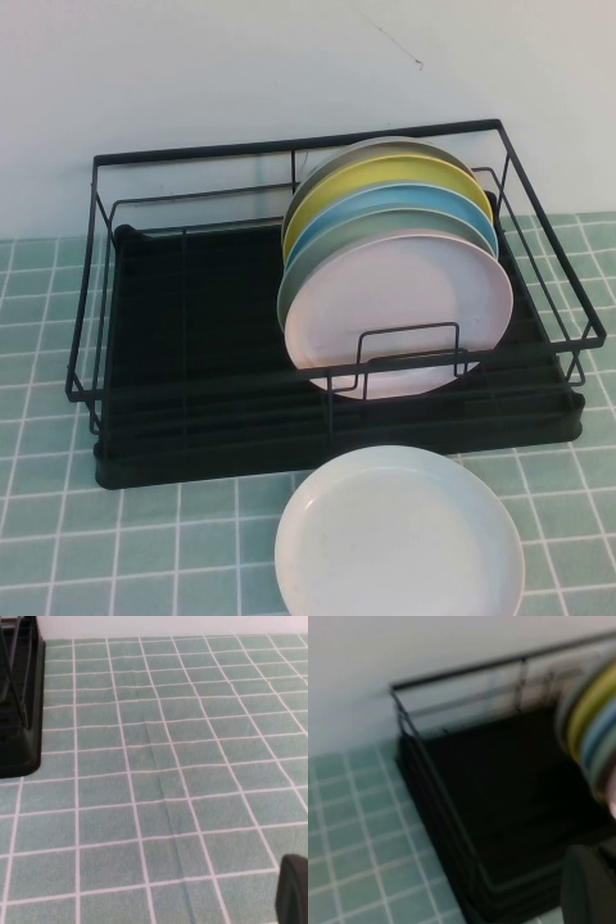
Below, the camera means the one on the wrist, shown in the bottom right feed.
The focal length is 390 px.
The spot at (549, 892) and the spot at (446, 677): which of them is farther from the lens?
the spot at (446, 677)
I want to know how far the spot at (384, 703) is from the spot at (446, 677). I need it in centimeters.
9.5cm
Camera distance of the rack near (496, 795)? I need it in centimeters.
53.7cm
